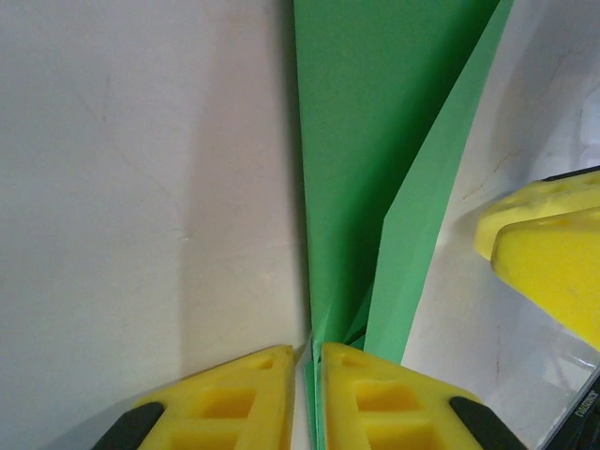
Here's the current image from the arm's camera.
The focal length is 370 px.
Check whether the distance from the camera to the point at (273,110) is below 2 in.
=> No
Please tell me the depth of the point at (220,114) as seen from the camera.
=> Around 3 in
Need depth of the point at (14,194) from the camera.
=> Around 2 in
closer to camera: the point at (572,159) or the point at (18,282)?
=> The point at (18,282)
